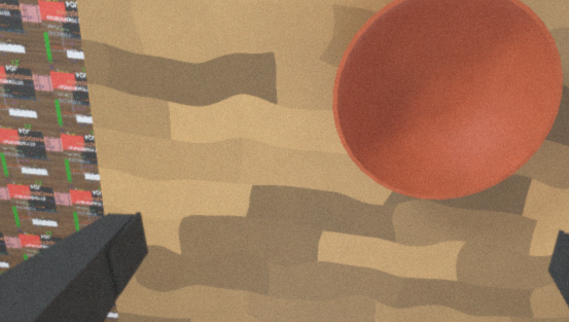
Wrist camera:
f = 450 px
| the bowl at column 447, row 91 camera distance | 32.5 cm |
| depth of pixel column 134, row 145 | 38.1 cm |
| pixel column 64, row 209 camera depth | 130.7 cm |
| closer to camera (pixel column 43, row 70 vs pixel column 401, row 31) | pixel column 401, row 31 |
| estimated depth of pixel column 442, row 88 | 32.5 cm |
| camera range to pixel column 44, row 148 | 122.5 cm |
